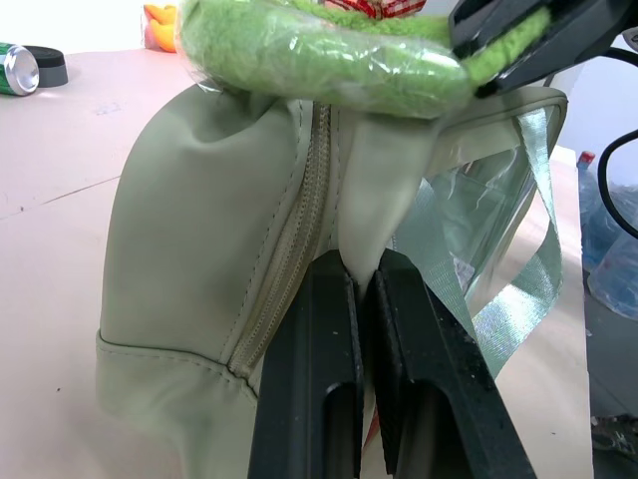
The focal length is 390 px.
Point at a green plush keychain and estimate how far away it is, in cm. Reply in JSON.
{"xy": [319, 51], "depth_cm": 6.5}
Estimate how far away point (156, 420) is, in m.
0.133
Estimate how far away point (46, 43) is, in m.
0.578
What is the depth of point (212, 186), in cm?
9.6
